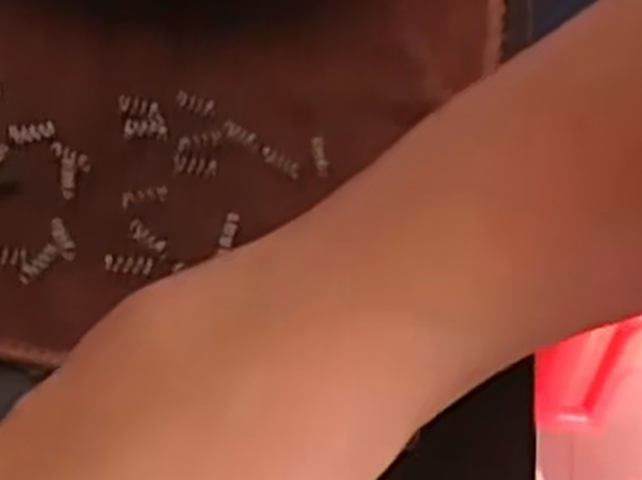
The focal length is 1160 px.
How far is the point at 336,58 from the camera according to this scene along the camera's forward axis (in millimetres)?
384

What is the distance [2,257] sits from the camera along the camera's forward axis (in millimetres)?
300

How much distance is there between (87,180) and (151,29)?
6.8cm

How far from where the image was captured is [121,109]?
14.08 inches

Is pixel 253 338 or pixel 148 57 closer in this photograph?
pixel 253 338

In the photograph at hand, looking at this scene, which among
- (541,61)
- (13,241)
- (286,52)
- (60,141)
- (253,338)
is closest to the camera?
(253,338)

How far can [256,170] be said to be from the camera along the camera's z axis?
343 mm

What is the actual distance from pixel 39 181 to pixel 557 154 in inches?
6.01

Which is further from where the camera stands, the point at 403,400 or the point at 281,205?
the point at 281,205

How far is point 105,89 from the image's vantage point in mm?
360

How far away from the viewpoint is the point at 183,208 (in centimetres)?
32.5

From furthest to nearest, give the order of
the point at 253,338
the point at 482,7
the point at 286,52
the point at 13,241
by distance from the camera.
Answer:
the point at 482,7, the point at 286,52, the point at 13,241, the point at 253,338

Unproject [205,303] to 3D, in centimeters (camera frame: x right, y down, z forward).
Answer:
(-2.0, 1.1, 20.1)

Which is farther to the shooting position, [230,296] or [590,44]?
[590,44]

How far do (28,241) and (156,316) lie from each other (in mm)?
115

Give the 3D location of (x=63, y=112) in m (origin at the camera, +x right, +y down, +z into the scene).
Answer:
(-0.079, -0.039, 0.349)

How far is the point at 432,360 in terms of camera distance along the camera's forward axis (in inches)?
8.35

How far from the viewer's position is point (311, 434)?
19.7 centimetres

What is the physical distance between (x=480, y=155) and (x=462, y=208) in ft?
0.055

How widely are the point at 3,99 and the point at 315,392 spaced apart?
7.67 inches

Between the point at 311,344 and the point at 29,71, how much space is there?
0.646ft

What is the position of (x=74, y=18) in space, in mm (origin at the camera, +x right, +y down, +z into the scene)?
(-81, -73, 374)

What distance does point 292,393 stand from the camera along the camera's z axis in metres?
0.195
